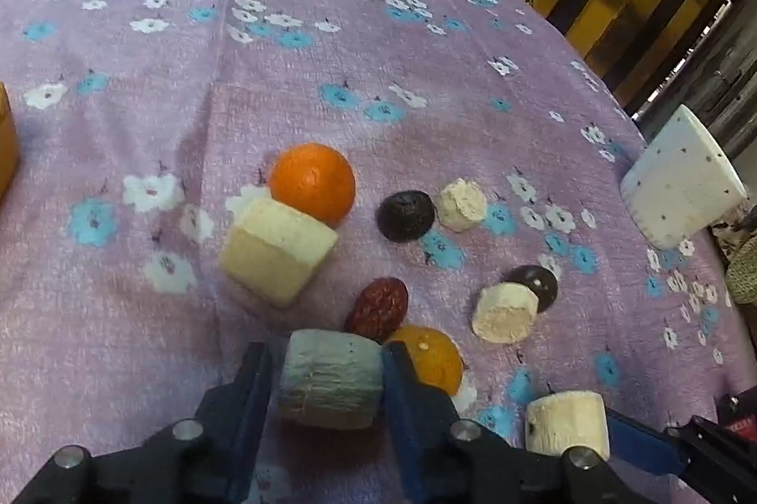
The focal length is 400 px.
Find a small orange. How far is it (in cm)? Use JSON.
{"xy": [313, 178], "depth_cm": 15.0}
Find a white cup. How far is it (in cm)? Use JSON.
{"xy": [655, 196], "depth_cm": 24.6}
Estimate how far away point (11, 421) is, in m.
0.096
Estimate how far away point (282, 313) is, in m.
0.147
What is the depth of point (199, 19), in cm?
23.8
